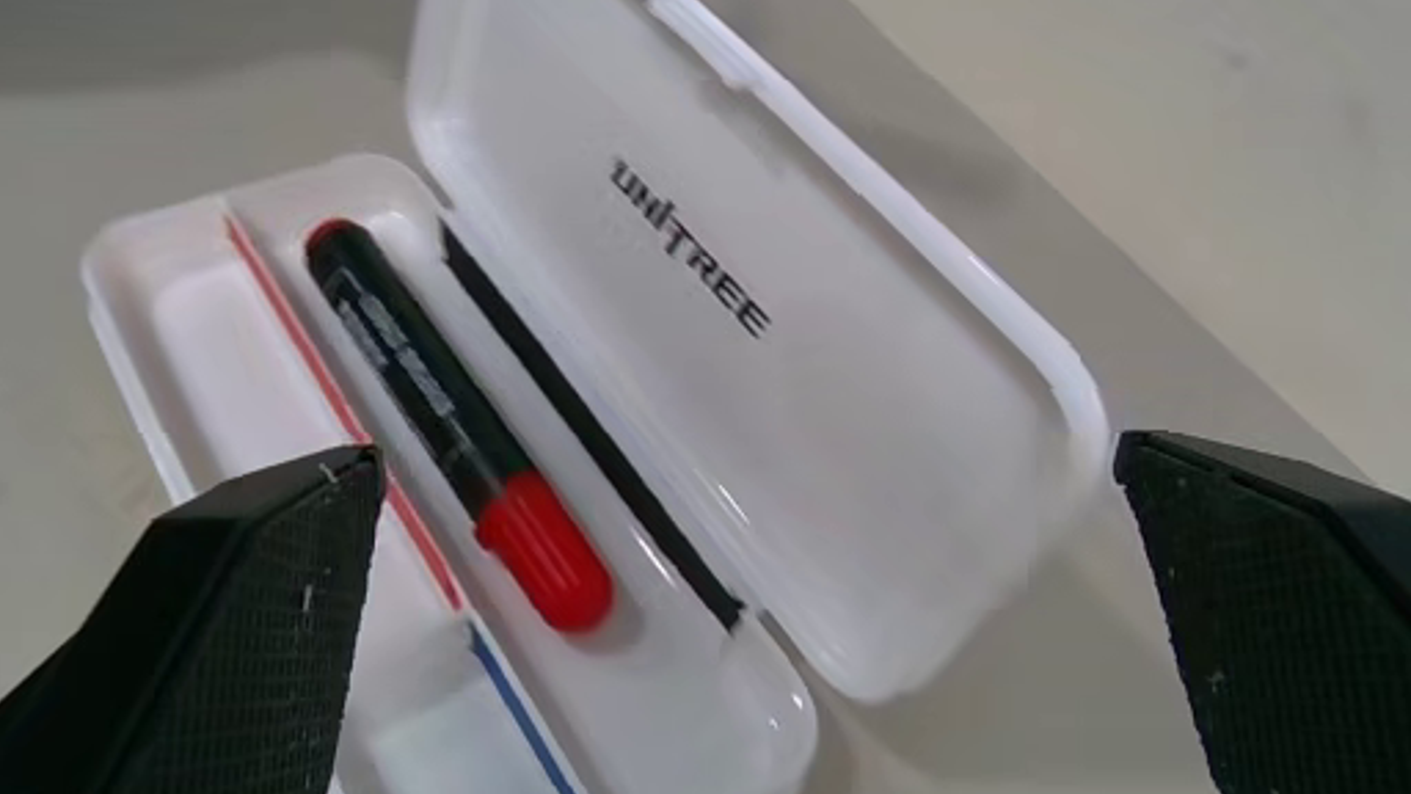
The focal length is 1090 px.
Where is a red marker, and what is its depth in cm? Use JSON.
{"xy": [527, 527], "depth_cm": 22.2}
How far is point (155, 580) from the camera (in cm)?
6.9
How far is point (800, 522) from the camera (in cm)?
22.1
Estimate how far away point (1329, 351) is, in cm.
32.2
